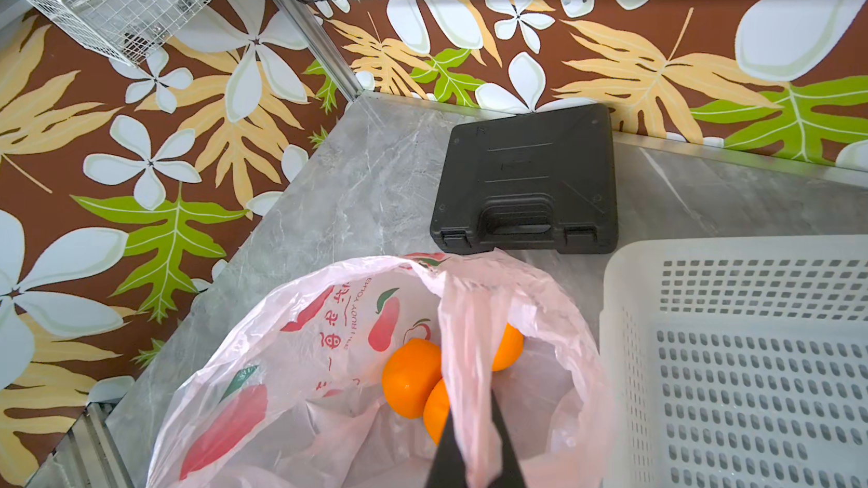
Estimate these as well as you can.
Q: Find the true width of the black case. Round it.
A: 9 inches
Q: Could you estimate how far the black case is from the camera? Round it.
A: 17 inches
Q: What is the direct line distance between the black case at (526, 186) and the white perforated basket at (786, 352)? Round it.
A: 11 inches
Q: Give the depth of the white perforated basket at (786, 352) relative to the camera. Round it.
A: 13 inches
